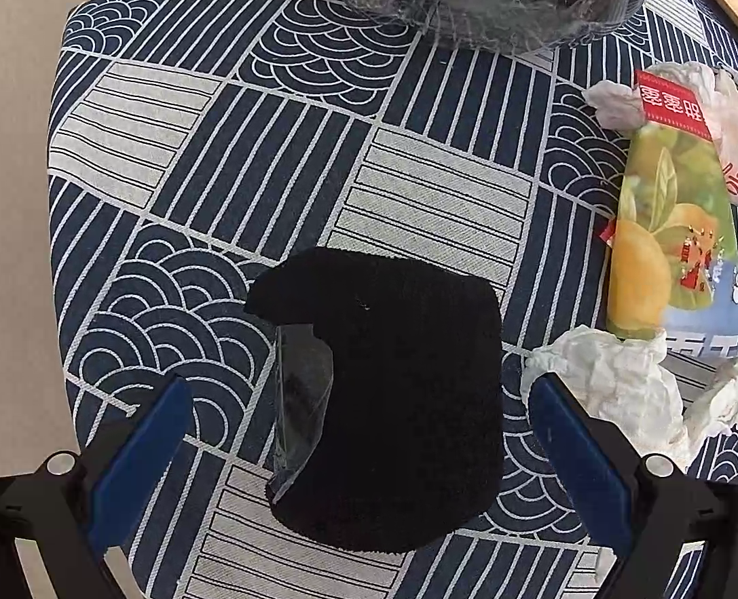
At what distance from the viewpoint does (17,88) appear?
0.373m

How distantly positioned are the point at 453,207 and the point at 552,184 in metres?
0.051

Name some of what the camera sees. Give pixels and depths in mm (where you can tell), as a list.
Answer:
- black cloth (400, 395): 103 mm
- green snack wrapper (672, 224): 135 mm
- blue-and-white patterned cloth (223, 144): 161 mm
- clear plastic scrap (301, 408)

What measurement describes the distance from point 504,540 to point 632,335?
95 millimetres

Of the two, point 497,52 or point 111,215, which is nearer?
point 111,215

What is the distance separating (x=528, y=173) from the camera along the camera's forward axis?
170 mm

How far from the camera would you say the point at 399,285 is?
107 mm

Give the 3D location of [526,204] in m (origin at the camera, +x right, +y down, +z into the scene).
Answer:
(0.067, -0.039, 0.166)

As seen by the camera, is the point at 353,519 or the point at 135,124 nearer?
the point at 353,519

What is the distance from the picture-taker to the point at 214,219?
0.155 m

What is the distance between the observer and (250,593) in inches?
5.02

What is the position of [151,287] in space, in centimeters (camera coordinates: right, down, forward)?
(-8.5, -0.3, 14.7)

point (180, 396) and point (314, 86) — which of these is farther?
point (314, 86)

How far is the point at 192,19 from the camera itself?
17.6 centimetres

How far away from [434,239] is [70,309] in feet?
0.491

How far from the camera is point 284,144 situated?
0.536 ft

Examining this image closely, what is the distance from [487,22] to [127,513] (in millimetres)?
216

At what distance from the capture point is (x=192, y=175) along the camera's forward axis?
0.158 metres
